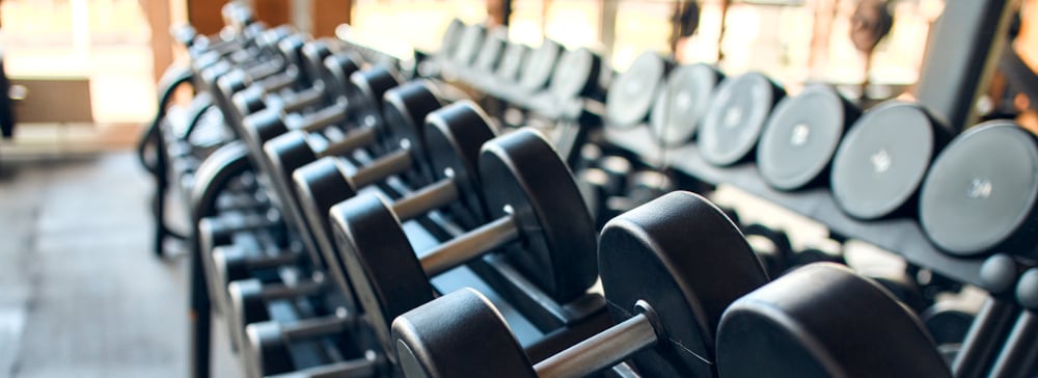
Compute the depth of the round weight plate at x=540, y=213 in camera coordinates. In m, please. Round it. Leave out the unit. 1.0
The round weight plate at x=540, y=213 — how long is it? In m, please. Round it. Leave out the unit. 0.2
